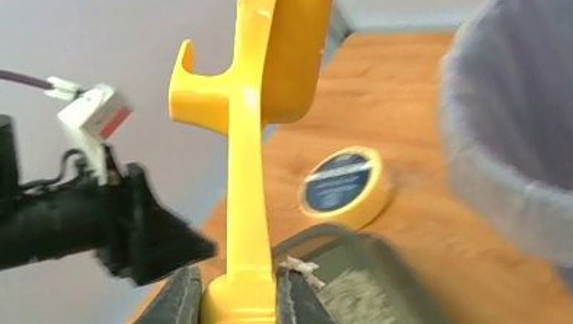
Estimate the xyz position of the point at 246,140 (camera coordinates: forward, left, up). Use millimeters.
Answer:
(165, 11, 5)

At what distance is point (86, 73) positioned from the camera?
2.767ft

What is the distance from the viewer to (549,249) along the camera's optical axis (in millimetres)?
300

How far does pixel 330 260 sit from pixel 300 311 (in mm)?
498

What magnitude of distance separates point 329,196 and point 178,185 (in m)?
0.299

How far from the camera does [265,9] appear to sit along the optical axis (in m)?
0.187

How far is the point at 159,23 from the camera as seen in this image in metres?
0.905

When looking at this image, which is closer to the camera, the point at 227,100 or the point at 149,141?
the point at 227,100

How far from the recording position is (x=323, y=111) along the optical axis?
954 mm

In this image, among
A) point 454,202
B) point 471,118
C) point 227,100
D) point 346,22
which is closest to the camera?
point 227,100

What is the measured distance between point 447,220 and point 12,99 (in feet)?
1.811

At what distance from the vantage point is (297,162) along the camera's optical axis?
0.901 m

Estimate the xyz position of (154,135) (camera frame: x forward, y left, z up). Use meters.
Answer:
(0.920, 0.197, 0.038)

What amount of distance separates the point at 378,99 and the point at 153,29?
33.5 centimetres

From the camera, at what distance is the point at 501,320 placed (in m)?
0.569

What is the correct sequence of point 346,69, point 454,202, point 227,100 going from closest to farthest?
point 227,100 < point 454,202 < point 346,69

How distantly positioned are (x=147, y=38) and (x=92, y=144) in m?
0.459

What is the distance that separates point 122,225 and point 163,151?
0.456 metres

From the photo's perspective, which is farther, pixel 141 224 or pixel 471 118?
pixel 141 224

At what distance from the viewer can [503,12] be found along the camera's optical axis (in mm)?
417

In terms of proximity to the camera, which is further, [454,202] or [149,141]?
[149,141]

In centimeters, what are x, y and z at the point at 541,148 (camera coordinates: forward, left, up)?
(43.5, -17.0, 0.8)

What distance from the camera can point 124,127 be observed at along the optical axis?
887 millimetres
